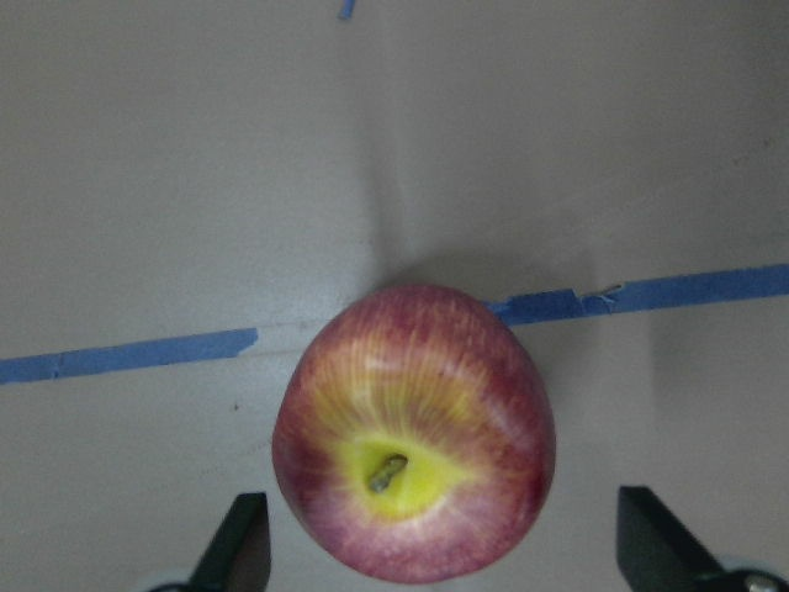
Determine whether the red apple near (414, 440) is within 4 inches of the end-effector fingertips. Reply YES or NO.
YES
